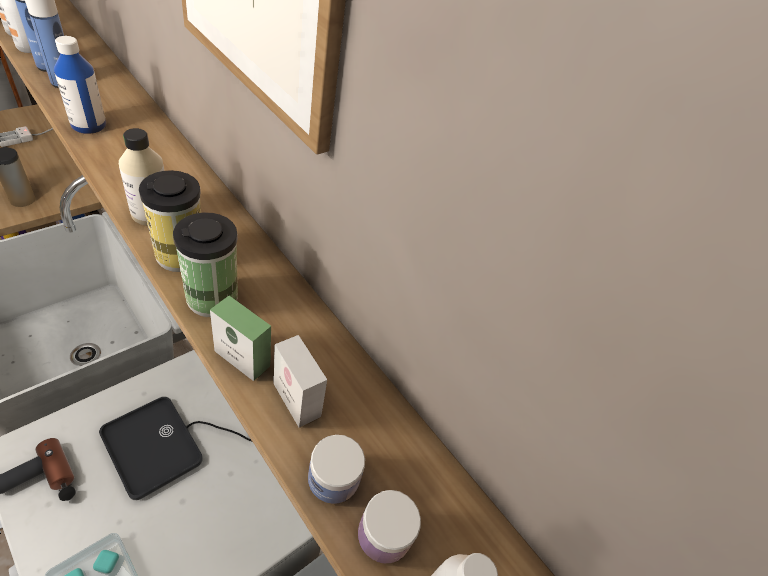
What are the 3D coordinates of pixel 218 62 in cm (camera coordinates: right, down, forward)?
(-27.6, -37.6, 87.4)

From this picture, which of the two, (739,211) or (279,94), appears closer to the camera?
(739,211)

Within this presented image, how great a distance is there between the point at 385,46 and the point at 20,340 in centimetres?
170.8

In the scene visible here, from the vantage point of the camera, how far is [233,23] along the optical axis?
737mm

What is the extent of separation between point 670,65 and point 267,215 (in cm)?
72.9

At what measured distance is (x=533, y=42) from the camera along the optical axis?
0.41m

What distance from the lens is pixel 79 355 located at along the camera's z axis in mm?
1701

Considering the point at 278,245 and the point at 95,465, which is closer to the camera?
the point at 278,245

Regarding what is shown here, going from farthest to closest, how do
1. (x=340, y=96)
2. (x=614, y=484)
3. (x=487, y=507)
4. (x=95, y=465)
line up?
(x=95, y=465), (x=487, y=507), (x=340, y=96), (x=614, y=484)

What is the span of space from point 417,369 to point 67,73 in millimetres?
868

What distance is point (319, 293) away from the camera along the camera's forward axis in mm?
904

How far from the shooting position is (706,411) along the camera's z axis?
1.366 feet

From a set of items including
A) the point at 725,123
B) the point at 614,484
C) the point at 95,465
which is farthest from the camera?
the point at 95,465

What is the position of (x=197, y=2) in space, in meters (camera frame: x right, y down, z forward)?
(-0.285, -0.436, 0.801)

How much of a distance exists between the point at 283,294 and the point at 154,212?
0.780 ft

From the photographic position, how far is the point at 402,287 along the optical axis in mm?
693

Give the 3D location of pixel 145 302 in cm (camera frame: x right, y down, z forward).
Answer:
(-74.1, 4.5, 163.0)

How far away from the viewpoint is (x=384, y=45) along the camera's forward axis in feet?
1.80

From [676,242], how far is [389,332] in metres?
0.44

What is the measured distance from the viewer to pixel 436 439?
0.76 metres

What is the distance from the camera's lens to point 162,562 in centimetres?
109.5

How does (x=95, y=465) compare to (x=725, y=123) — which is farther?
(x=95, y=465)

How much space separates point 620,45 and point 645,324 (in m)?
0.21
